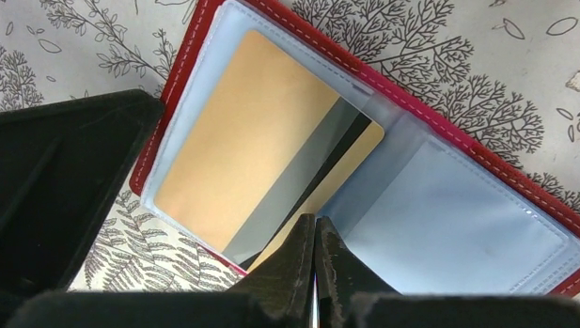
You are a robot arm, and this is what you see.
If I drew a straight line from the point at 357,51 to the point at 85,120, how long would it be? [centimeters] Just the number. 9.4
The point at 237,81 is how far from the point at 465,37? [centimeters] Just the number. 7.3
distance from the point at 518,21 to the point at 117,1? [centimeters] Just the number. 13.6
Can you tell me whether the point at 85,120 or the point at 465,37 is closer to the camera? point at 465,37
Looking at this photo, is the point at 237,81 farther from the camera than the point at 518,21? yep
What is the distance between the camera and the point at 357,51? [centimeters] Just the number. 13.0
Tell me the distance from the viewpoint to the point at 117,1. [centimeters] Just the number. 15.5
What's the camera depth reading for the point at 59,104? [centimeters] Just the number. 13.7
